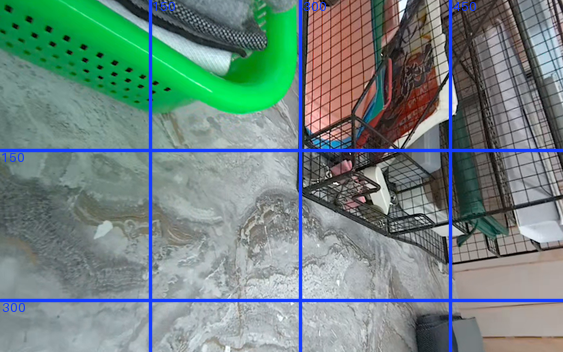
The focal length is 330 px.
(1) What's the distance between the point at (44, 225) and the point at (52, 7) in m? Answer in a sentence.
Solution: Measured point to point, the point at (44, 225) and the point at (52, 7) are 0.112 meters apart.
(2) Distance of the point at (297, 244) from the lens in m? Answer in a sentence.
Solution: The depth of the point at (297, 244) is 0.318 meters.
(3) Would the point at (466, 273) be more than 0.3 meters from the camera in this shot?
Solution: Yes
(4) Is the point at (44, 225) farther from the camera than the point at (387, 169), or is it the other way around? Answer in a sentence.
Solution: Comparing the point at (387, 169) and the point at (44, 225), the more distant object is the point at (387, 169).
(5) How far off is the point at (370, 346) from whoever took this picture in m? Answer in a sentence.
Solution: As far as I can tell, the point at (370, 346) is 0.355 meters from the camera.
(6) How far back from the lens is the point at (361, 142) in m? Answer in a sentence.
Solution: The range from the camera to the point at (361, 142) is 0.367 meters.
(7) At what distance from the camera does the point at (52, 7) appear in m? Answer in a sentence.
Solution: In this image, the depth of the point at (52, 7) is roughly 0.124 meters.
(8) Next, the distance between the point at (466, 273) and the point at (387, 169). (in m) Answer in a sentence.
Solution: Measured point to point, the point at (466, 273) and the point at (387, 169) are 0.383 meters apart.
